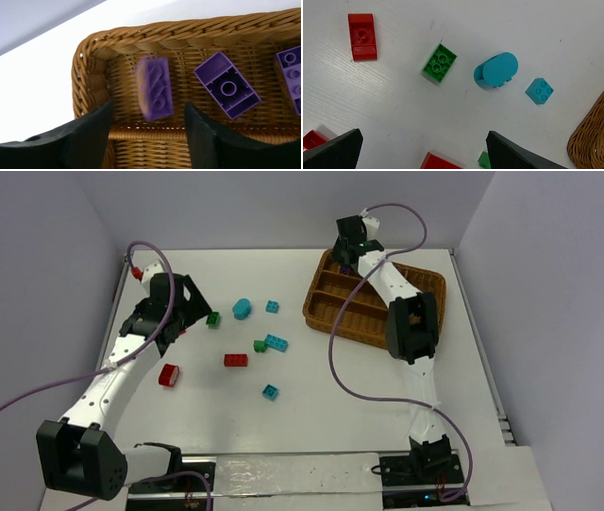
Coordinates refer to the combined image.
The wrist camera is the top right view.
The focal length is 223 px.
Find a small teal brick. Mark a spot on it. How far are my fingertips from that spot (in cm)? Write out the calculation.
Where the fingertips would meet: pixel (423, 133), depth ≈ 14.9 cm
Small teal brick: pixel (540, 89), depth ≈ 35.7 cm
Forward = object depth - fingertip depth = 35.7 - 14.9 = 20.8 cm
Right of the fingertips ≈ 18.1 cm
Down from the fingertips ≈ -4.6 cm
Straight-line distance = sqrt(forward^2 + right^2 + down^2) = sqrt(20.8^2 + 18.1^2 + (-4.6)^2) = 28.0 cm
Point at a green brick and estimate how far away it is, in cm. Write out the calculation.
Position in the image: (440, 63)
Opposite edges: (430, 77), (448, 50)
Size in the image = sqrt((448 - 430)^2 + (77 - 50)^2) = 32 px
Physical size ≈ 4.8 cm
Distance from the camera = focal length * physical size / size in the image = 223 * 4.8 / 32 = 33.4 cm
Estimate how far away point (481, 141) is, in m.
0.352
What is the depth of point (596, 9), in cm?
40.7
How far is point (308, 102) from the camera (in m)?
0.287
